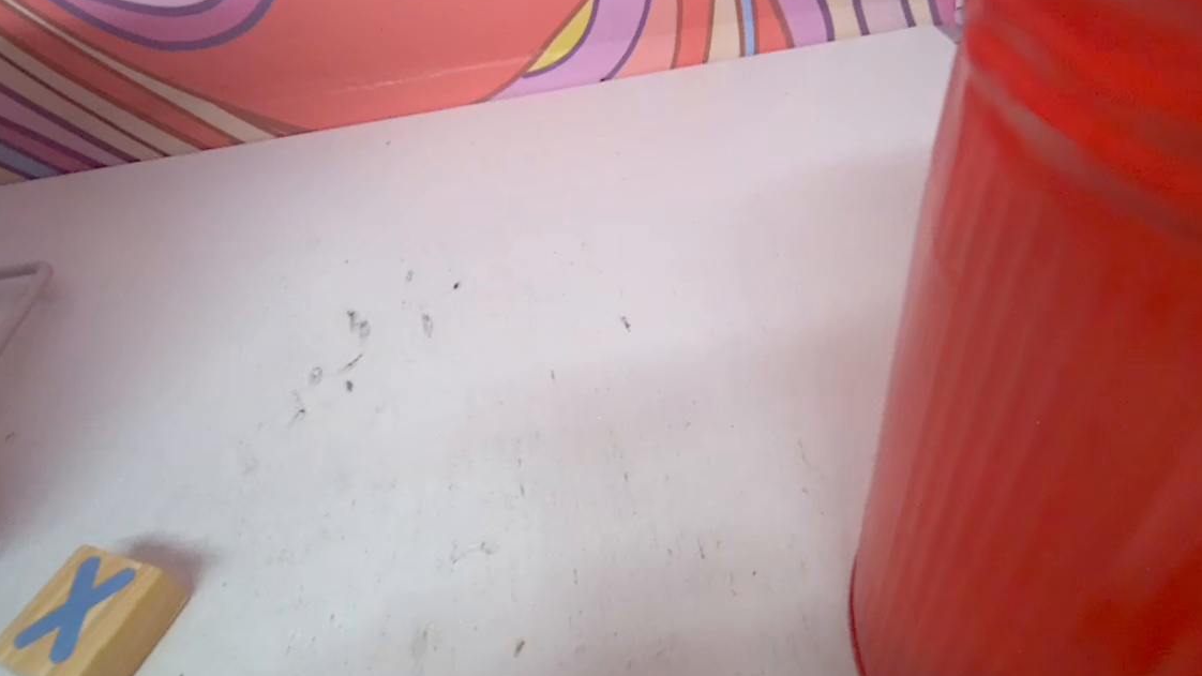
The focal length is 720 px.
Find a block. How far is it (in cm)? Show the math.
Pixel: (81, 636)
Edge pixels: (43, 588), (141, 662)
Apparent span = √((141 - 43)² + (662 - 588)²) = 123 px
Physical span ≈ 3.2 cm
Depth = focal length × physical span / apparent span = 720 × 3.2 / 123 = 18.7 cm
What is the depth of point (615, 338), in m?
0.260
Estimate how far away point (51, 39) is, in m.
0.358
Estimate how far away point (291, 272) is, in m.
0.298
